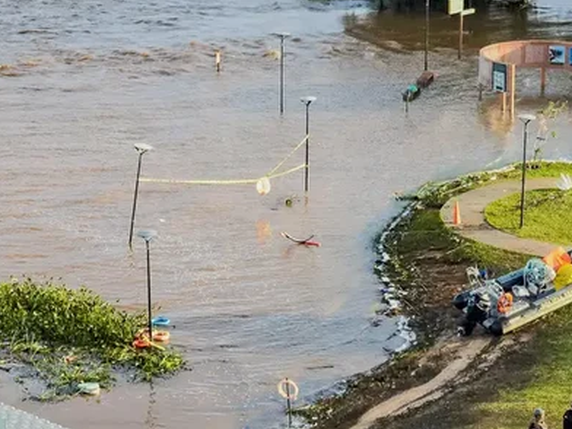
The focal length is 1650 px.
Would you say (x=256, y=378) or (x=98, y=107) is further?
(x=98, y=107)

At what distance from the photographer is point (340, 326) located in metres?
45.9

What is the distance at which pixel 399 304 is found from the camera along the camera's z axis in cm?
4697

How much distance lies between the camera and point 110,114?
7100 cm

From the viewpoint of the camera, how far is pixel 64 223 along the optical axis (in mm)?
55071

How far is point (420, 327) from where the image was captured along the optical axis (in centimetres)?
4507

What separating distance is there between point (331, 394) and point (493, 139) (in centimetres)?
2646

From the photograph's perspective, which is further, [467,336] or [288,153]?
[288,153]

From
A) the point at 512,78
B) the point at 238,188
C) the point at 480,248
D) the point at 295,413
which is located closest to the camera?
the point at 295,413

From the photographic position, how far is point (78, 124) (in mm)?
68985

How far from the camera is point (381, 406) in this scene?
129ft

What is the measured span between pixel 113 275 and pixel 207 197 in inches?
344

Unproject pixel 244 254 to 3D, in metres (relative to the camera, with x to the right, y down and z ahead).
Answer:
(-1.32, 1.27, 52.11)

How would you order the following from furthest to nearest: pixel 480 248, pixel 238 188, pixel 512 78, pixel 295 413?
pixel 512 78
pixel 238 188
pixel 480 248
pixel 295 413

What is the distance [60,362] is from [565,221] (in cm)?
1690

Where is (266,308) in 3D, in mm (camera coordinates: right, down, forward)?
(-568, 2711, 47437)

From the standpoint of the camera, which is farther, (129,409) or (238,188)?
(238,188)

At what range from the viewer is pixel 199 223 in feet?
181

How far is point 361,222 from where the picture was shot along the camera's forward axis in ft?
181

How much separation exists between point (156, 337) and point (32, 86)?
112 ft

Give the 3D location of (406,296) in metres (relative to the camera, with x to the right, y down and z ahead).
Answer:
(3.46, 2.37, 47.38)

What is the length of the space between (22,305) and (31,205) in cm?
1135

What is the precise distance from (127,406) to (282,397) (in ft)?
12.6
